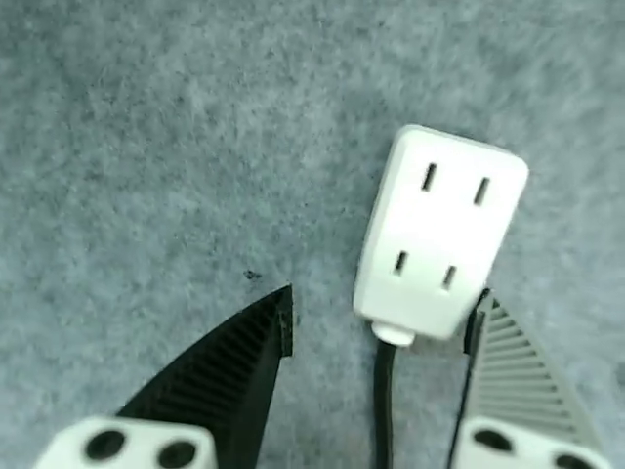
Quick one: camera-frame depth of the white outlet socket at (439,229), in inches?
4.2 inches.
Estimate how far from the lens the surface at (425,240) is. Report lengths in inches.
4.2 inches.
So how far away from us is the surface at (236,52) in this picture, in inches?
4.9 inches.
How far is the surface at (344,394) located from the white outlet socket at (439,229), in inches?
2.6 inches.
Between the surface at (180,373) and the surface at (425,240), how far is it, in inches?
2.5 inches.
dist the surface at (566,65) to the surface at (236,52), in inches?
3.4 inches.
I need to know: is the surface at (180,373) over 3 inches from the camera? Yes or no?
Yes.
